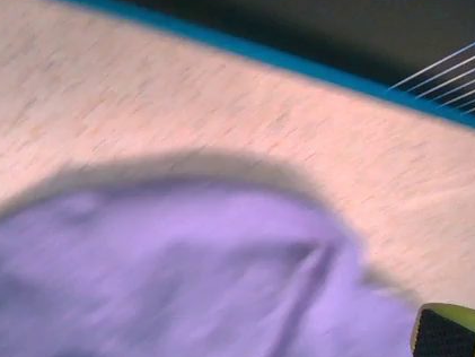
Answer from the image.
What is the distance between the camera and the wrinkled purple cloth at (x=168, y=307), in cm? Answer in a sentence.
Looking through the camera, the wrinkled purple cloth at (x=168, y=307) is about 22.7 cm away.
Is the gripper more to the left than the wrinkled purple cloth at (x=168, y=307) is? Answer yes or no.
No.
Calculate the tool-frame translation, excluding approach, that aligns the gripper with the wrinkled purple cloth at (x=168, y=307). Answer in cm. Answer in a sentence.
In the gripper frame, pointing the fingers straight at the wrinkled purple cloth at (x=168, y=307) calls for a shift of 1.4 cm left and 9.7 cm down.
